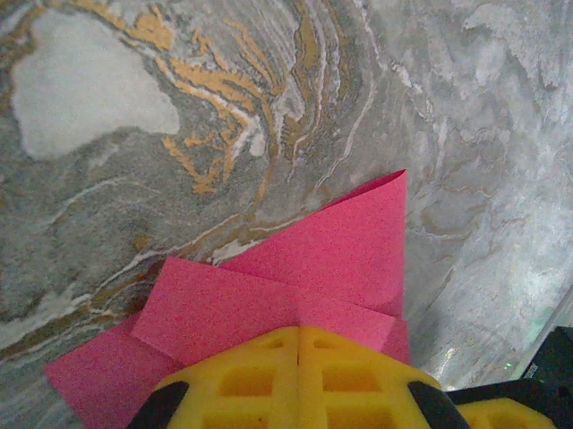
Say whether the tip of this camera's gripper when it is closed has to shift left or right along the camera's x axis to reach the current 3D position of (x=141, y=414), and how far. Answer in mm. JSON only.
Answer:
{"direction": "left", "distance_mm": 25}

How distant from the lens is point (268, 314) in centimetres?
8.3

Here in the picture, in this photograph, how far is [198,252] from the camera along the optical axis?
67mm

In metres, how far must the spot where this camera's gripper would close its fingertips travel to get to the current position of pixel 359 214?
0.039

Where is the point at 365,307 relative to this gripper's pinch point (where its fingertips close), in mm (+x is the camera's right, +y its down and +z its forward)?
(23, -5, 19)

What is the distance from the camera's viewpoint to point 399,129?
0.329 feet

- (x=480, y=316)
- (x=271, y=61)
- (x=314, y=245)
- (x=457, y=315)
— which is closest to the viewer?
(x=271, y=61)

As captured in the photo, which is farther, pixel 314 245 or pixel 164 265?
pixel 314 245

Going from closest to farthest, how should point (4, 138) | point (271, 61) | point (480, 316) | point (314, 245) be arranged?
1. point (4, 138)
2. point (271, 61)
3. point (314, 245)
4. point (480, 316)

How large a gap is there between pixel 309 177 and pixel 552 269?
0.353 m

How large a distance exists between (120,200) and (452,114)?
0.355ft

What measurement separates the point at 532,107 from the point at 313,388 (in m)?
0.179

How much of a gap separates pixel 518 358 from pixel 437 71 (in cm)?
34.4

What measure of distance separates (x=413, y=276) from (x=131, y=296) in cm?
10.3

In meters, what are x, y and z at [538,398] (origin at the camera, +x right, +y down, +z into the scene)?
(0.079, 0.058, 0.111)

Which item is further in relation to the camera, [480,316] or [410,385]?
[480,316]

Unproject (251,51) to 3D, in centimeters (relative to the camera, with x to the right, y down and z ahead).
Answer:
(-0.7, -3.0, 6.3)

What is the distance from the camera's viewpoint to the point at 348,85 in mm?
82

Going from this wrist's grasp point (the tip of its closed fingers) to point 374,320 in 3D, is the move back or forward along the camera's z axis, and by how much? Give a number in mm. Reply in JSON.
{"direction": "forward", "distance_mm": 23}

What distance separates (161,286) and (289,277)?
0.107 ft

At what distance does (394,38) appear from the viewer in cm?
8.8

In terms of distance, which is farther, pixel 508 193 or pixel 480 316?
pixel 480 316

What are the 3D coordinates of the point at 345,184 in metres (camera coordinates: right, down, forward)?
(0.014, -0.008, 0.091)

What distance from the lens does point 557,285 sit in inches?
14.69

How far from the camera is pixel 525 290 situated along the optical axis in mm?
276

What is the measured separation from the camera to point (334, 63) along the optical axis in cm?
7.7

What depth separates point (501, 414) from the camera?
11.0 cm
